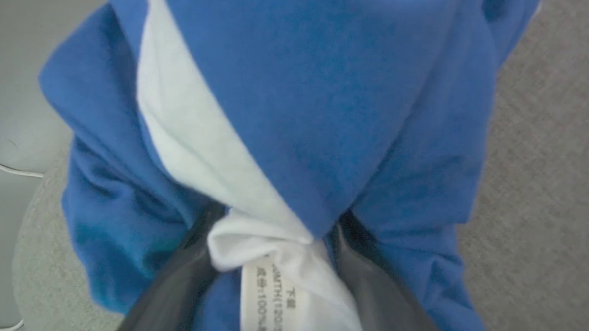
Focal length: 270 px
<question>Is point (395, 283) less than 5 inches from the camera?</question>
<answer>Yes</answer>
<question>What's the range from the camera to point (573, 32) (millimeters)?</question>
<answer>~105 millimeters</answer>
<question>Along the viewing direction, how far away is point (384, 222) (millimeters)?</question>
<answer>~82 millimeters</answer>
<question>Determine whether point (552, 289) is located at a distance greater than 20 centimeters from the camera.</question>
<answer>No</answer>
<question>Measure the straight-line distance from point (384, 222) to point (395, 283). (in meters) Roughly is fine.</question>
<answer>~0.02 meters</answer>
